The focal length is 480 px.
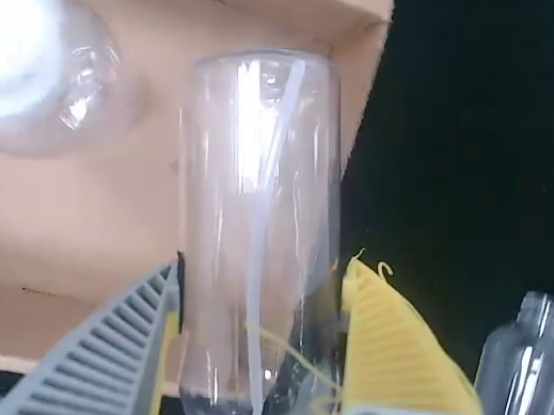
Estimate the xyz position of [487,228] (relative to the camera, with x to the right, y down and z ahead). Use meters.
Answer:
(0.105, 0.011, 0.251)

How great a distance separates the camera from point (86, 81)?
197 millimetres

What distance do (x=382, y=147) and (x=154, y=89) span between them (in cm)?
10.9

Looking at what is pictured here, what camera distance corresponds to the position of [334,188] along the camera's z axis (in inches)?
4.76

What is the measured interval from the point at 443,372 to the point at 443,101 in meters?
0.171

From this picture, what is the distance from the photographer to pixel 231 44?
8.16 inches

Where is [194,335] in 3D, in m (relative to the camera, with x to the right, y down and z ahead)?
(-0.021, 0.032, 0.121)

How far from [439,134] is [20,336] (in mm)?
199

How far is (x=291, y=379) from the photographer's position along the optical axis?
0.117 m

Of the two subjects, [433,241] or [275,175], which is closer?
[275,175]

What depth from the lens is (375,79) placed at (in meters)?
0.228

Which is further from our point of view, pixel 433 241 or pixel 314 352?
pixel 433 241

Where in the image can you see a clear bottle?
(259, 168)

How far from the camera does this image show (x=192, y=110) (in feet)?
0.393

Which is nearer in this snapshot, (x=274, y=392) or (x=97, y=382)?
(x=97, y=382)

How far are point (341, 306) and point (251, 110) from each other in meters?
0.052

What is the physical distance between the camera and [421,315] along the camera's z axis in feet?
0.831

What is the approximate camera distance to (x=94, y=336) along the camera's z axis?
0.097m
